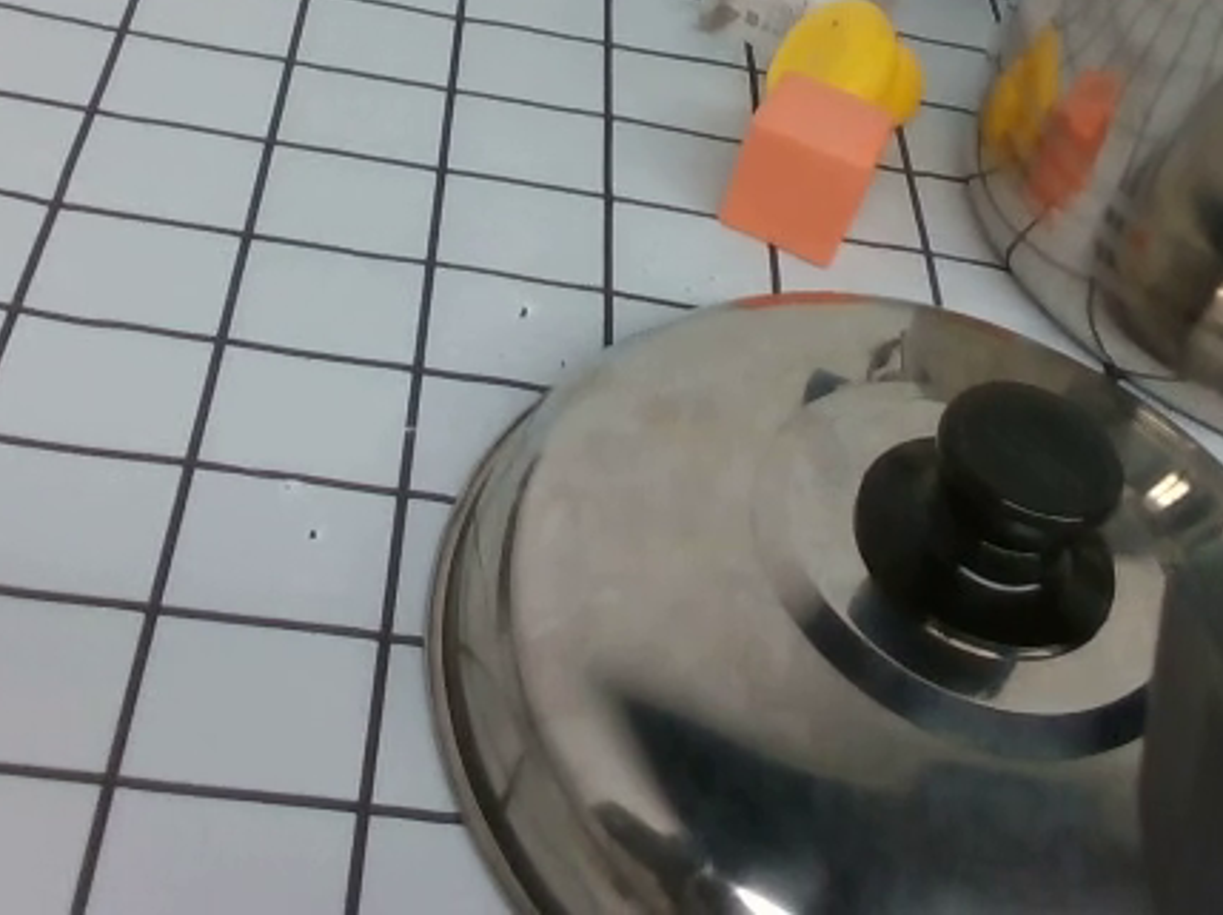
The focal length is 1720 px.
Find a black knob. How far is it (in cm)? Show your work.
Pixel: (976, 517)
Endpoints: (977, 639), (999, 384)
Apparent size = sqrt((999 - 977)^2 + (639 - 384)^2) = 256 px
Physical size: about 5.1 cm
Depth = focal length * physical size / apparent size = 1720 * 5.1 / 256 = 34.3 cm
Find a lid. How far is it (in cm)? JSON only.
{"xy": [796, 594], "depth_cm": 34.2}
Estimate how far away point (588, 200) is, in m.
0.50
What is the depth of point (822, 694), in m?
0.33
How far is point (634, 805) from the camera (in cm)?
31.6
